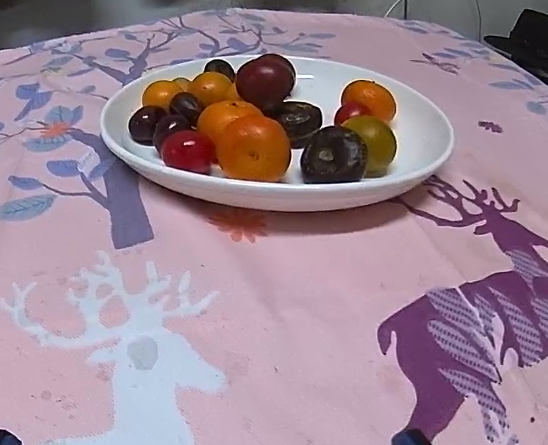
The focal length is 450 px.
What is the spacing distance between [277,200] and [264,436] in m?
0.117

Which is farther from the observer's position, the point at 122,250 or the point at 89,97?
the point at 89,97

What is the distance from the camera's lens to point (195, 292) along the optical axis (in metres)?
0.207

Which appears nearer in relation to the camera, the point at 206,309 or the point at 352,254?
the point at 206,309

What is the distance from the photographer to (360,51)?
550mm

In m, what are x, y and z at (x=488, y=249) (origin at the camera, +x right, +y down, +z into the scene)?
(0.129, 0.011, 0.251)

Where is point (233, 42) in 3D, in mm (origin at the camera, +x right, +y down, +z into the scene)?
(-41, -217, 511)

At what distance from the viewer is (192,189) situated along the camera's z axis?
0.237 metres

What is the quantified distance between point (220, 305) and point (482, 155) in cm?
26.6

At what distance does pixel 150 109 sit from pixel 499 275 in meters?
0.248

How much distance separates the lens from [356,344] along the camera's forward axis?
190mm

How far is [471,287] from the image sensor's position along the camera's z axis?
0.729 feet

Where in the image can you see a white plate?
(422, 161)

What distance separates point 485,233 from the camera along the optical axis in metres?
0.262

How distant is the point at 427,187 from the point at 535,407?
0.165 metres

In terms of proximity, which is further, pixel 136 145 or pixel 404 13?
pixel 404 13

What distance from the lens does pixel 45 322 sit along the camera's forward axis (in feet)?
0.609

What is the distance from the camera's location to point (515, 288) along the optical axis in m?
0.224
